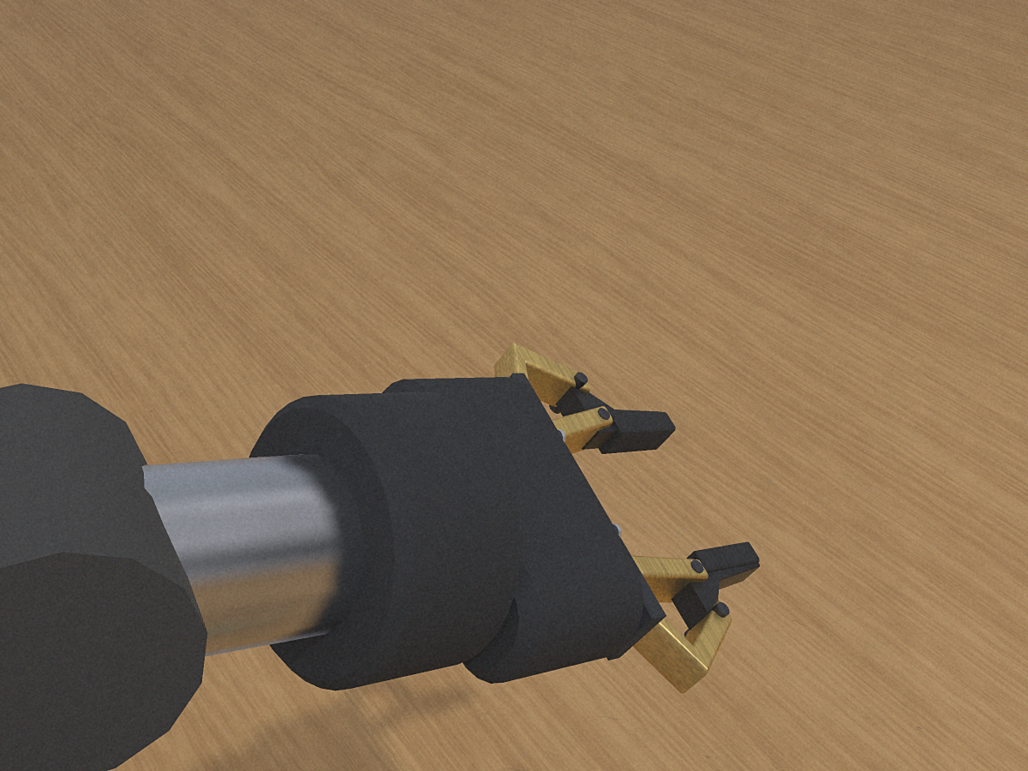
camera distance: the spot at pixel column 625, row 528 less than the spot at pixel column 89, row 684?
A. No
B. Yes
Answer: A
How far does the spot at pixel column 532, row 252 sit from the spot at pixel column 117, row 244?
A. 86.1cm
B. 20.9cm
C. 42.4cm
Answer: C
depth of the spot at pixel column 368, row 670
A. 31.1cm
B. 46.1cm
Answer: A
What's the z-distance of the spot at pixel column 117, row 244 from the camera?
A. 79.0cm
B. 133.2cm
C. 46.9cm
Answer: B
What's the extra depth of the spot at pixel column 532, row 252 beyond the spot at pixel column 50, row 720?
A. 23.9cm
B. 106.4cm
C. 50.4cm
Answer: B
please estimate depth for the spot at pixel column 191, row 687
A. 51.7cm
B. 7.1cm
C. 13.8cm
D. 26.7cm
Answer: D
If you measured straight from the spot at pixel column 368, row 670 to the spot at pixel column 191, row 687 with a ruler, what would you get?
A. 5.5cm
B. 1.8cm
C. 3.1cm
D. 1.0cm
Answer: A
